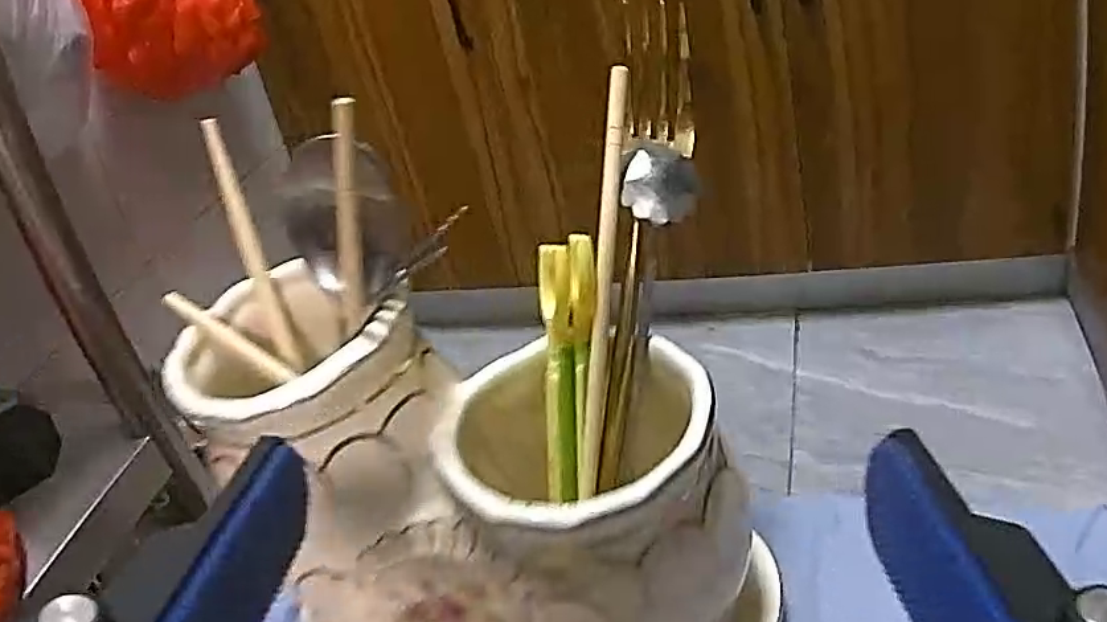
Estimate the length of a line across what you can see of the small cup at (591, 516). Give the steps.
Physical span ≈ 7.8 cm
Endpoints: (473, 553), (738, 471)
Apparent span = sqrt((738 - 473)^2 + (553 - 471)^2) = 277 px
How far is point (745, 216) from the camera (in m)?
1.153
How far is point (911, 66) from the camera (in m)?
0.977
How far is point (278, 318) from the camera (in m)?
0.260
